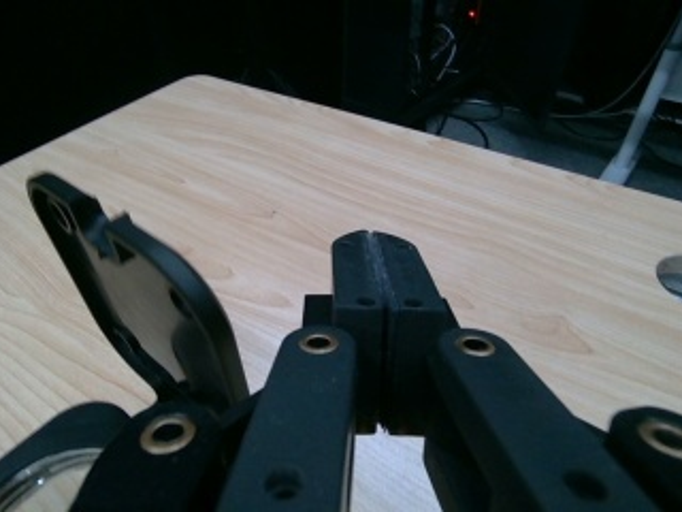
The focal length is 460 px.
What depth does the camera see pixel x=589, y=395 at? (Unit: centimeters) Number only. 23.8
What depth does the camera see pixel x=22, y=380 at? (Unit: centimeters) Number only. 25.9
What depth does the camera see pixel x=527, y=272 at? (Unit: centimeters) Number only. 30.3
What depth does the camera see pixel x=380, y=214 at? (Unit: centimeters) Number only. 35.3
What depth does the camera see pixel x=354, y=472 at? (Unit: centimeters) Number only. 21.6
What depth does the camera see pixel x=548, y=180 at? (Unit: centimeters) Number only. 37.6
